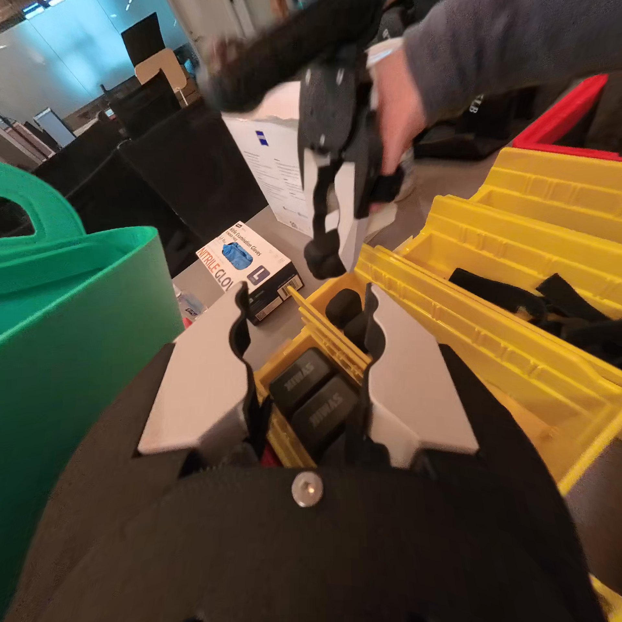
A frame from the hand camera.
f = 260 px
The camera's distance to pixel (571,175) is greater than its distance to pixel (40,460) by 0.22 meters.
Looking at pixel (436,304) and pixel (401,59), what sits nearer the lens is pixel (401,59).
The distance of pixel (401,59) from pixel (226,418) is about 0.25 meters.
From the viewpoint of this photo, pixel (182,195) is 0.65 meters away.
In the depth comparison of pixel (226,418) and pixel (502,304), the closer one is pixel (226,418).
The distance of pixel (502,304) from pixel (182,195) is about 0.70 meters.
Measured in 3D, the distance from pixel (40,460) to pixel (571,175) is 0.46 meters.
